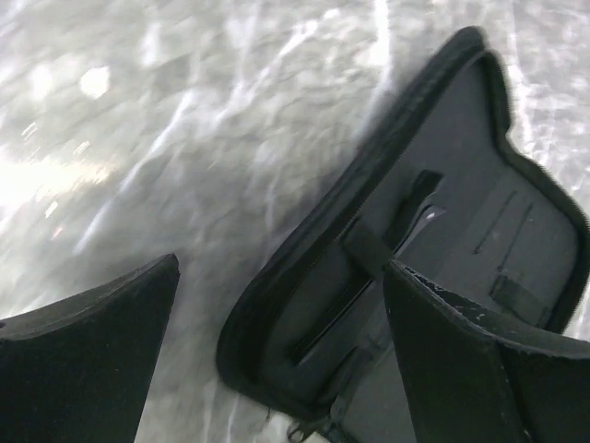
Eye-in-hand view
Input: Robot self-check: advance 0.14m in gripper direction; still short of the zip case seen at (437, 196)? Reply YES or NO.
Output: NO
Input: Should the end effector go left or right so it's aligned with the zip case seen at (437, 196)?
Output: right
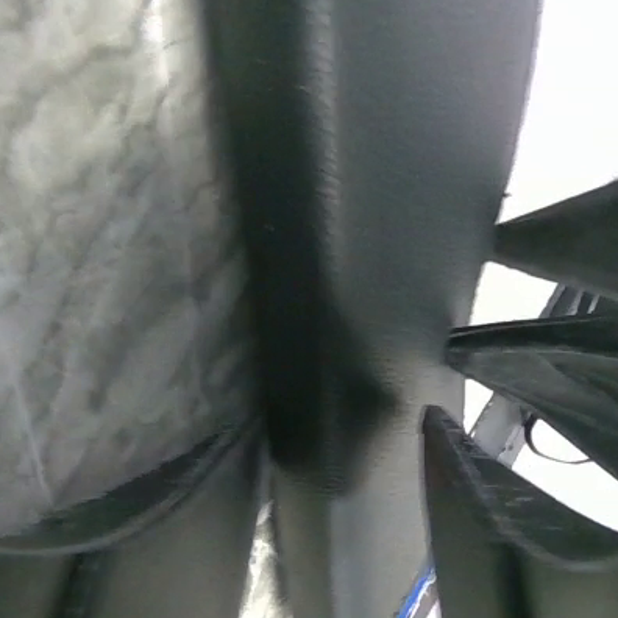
Input: Robot self-check: advance 0.01m in gripper direction; still short of the leather seen at (373, 83)? Reply YES or NO.
Output: YES
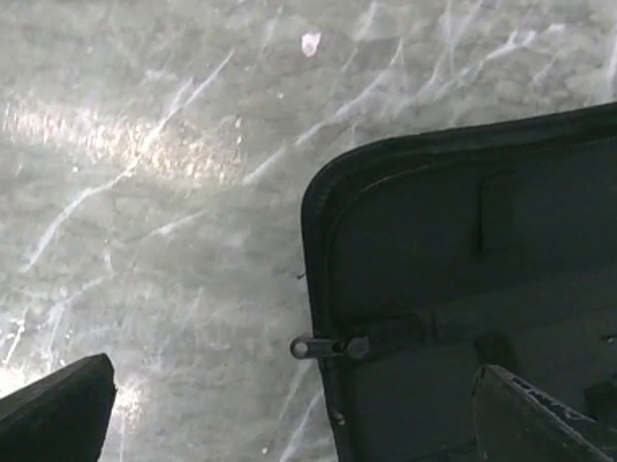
Input: Robot self-check: advance 0.22m in gripper direction; still short of the zip case seen at (554, 247)? Reply YES or NO.
Output: NO
